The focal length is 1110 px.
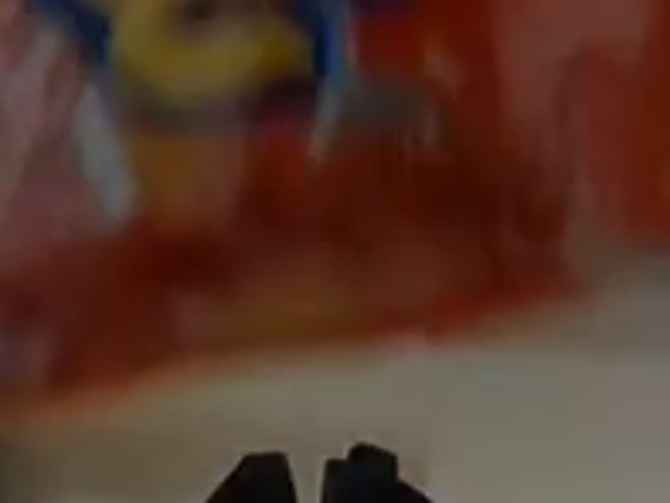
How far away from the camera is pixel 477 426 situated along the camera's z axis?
0.21 meters

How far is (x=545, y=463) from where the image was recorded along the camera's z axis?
20.9 cm

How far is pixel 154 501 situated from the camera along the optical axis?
232 mm

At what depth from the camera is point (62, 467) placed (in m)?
0.23

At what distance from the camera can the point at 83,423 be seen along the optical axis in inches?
8.92

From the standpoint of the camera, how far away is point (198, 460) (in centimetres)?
22.5

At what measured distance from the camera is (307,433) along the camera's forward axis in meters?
0.22

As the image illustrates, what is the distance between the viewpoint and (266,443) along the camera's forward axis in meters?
0.22

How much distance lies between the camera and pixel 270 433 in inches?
8.60
